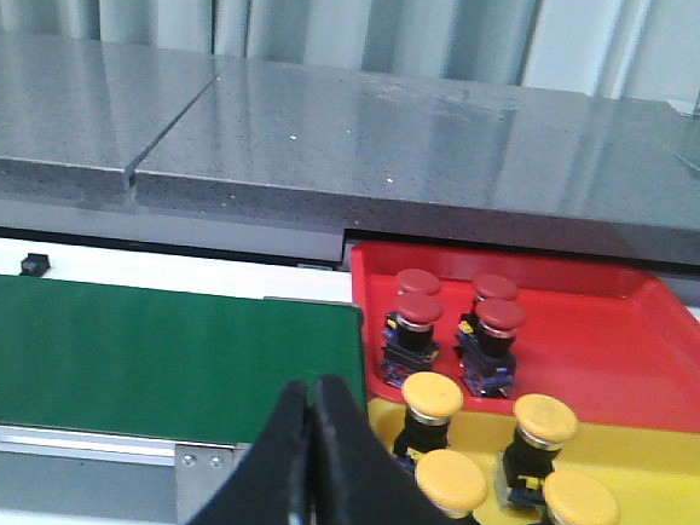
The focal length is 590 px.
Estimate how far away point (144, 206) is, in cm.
62.0
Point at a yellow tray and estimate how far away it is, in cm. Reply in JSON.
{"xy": [649, 467], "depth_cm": 42.9}
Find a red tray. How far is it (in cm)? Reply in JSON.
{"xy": [607, 342], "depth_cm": 56.8}
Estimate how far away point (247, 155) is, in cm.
66.5
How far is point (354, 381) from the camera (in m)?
0.391
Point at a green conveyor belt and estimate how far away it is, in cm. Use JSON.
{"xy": [27, 350], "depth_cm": 38.6}
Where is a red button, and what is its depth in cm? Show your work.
Position in the image: (418, 307)
Edges: (395, 307), (441, 307)
Span in the image = 441 - 395 = 46 px
Physical span: about 3.6 cm
Depth = focal length * physical span / span in the image = 590 * 3.6 / 46 = 46.2 cm
